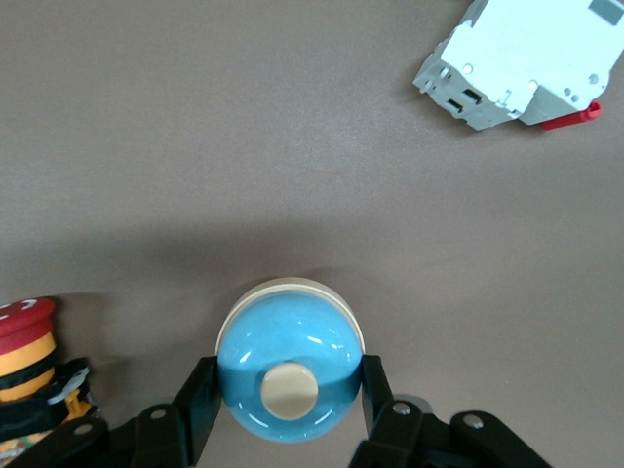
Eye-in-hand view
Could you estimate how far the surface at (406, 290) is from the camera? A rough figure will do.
20 cm
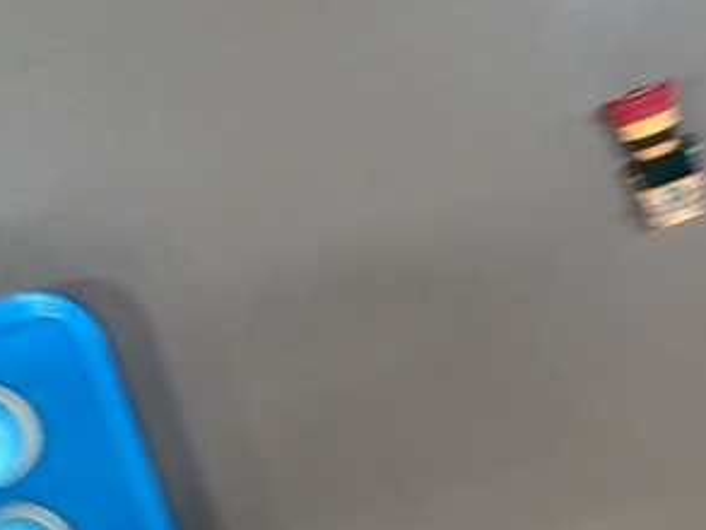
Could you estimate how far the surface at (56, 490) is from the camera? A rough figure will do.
63 cm
